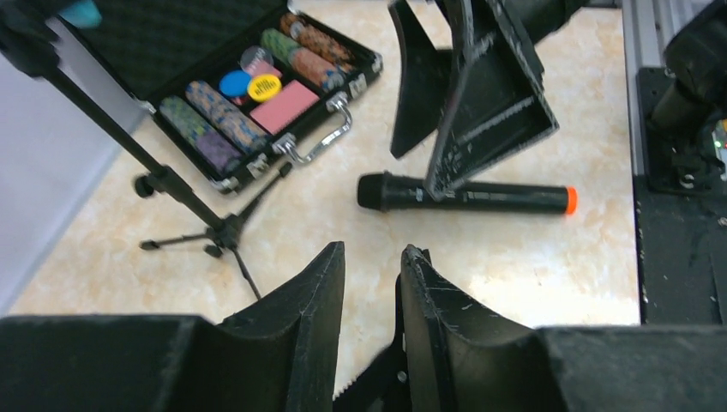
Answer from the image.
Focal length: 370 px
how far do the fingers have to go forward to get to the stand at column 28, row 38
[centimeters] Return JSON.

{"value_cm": 12.3}

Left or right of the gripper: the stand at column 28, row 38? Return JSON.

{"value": "left"}

